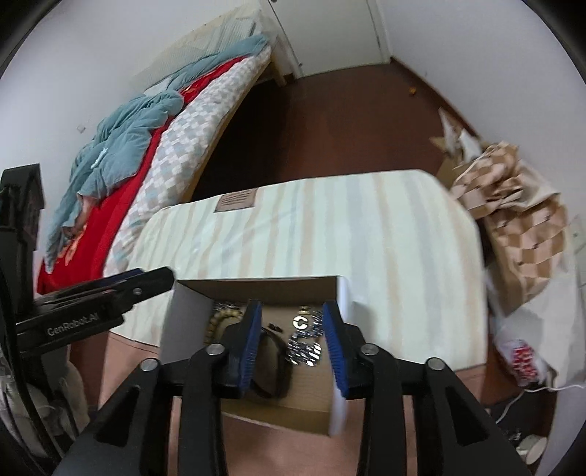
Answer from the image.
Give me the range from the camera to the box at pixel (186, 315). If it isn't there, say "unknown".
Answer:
22.9cm
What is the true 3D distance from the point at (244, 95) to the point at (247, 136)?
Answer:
44.3cm
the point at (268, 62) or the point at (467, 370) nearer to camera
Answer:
the point at (467, 370)
